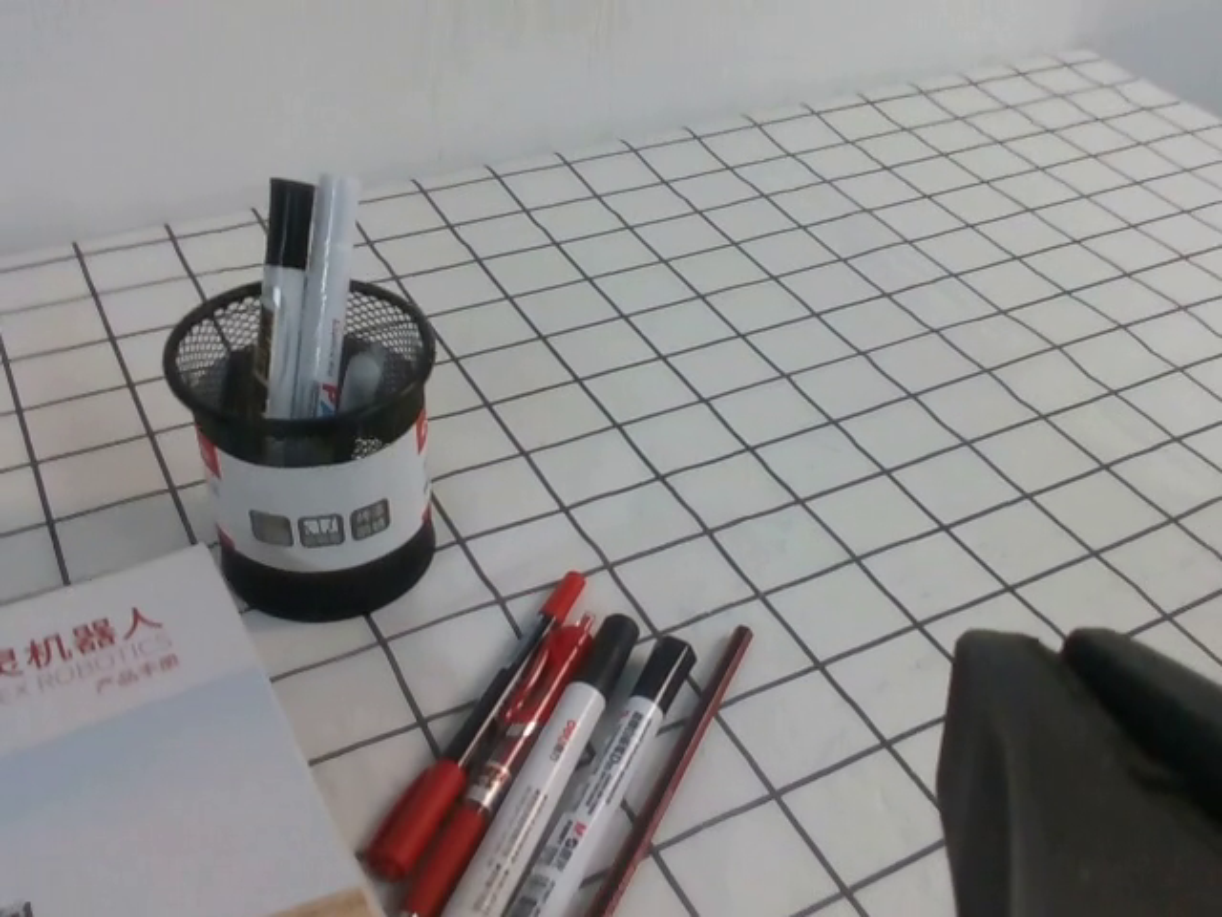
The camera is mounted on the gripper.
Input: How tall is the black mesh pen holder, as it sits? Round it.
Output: As it sits, the black mesh pen holder is 10 cm tall.
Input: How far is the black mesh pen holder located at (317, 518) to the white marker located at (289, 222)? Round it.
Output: Taking depth into account, the black mesh pen holder located at (317, 518) and the white marker located at (289, 222) are 11 cm apart.
